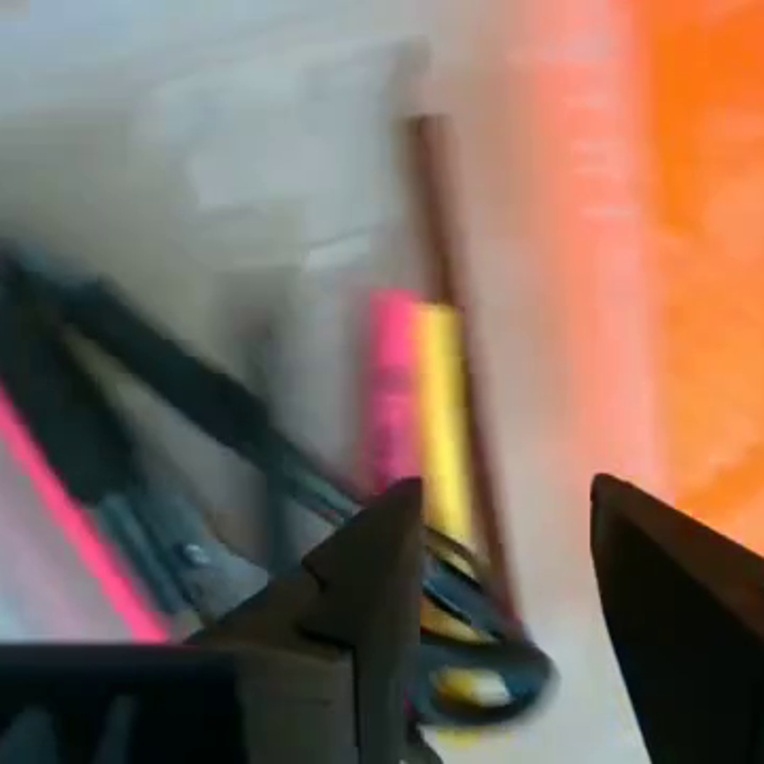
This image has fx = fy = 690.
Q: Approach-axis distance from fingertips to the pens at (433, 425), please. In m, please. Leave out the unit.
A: 0.058
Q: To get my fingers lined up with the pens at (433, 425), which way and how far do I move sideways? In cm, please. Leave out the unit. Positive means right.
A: -1.2
